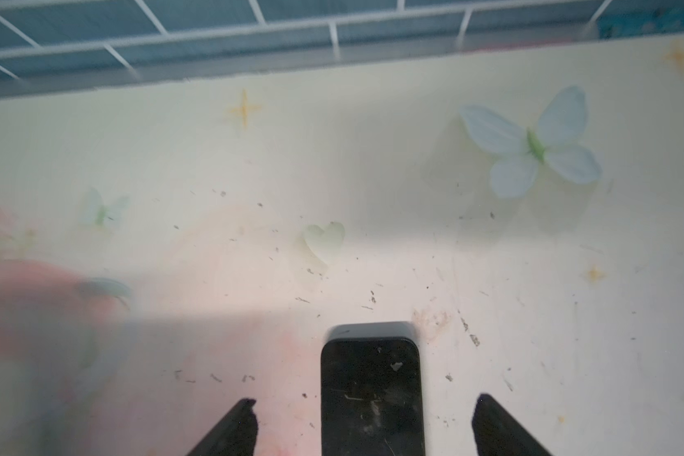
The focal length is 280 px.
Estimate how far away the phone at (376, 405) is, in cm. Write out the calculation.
Real size ≈ 7.1 cm
Opposite edges: (321, 406), (421, 405)
Size in pixels = √((421 − 321)² + (406 − 405)²) = 100 px
Depth = focal length × real size / size in pixels = 280 × 7.1 / 100 = 19.9 cm
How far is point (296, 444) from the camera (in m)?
0.203
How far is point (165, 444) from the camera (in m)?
0.207
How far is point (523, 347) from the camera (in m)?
0.206
